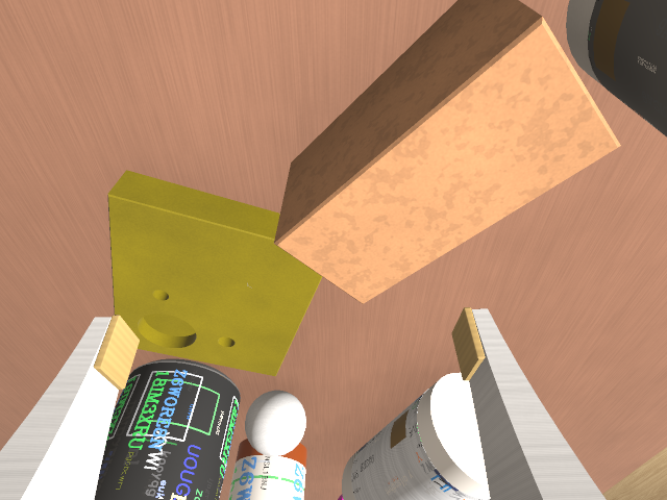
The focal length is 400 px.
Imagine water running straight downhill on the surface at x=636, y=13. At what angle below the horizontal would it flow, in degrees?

90 degrees

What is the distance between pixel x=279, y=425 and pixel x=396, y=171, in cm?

19.8 cm

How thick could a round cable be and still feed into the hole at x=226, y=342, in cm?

0.9 cm

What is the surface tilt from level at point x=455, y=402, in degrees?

90 degrees

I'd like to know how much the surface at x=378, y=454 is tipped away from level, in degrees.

88 degrees

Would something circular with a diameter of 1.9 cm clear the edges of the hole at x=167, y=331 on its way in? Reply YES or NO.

YES

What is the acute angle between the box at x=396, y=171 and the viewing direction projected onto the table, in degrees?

42 degrees

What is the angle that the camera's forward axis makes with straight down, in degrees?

42 degrees

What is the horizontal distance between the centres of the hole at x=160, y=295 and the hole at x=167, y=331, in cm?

2.9 cm

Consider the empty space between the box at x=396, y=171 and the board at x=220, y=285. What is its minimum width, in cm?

1.2 cm

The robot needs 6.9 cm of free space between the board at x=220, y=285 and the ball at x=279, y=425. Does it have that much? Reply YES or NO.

NO

